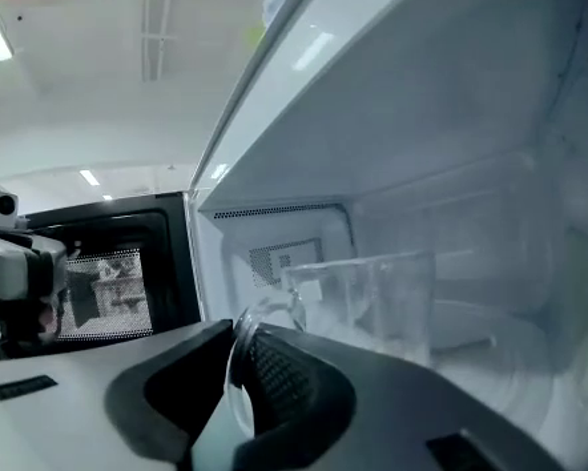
the spot at (164,67) distance to camera (feet) = 6
direct distance the spot at (164,67)–the spot at (157,52) (feet) = 1
the spot at (173,80) distance from the spot at (132,51) (feet) = 2
